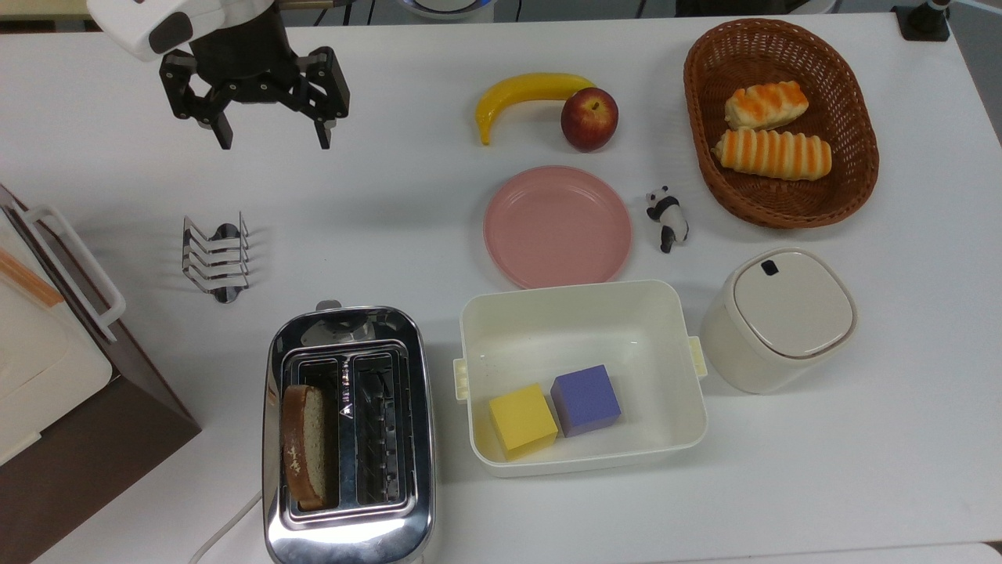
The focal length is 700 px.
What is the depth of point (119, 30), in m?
0.467
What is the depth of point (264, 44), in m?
0.539
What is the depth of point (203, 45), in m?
0.526
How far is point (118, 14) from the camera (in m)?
0.469
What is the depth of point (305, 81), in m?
0.621
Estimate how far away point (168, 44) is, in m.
0.483
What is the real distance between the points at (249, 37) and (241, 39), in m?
0.006
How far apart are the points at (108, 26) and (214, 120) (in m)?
0.166
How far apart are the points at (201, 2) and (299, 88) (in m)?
0.147
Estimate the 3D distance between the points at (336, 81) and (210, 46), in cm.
10.9
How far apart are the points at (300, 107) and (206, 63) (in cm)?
8.8
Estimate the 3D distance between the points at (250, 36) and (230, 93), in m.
0.079
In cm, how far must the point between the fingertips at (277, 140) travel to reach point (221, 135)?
5.1
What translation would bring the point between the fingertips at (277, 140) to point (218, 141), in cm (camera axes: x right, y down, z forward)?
-4.9, 0.4, -1.7
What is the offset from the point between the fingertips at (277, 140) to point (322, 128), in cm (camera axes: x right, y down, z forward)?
5.0, -0.6, -2.9
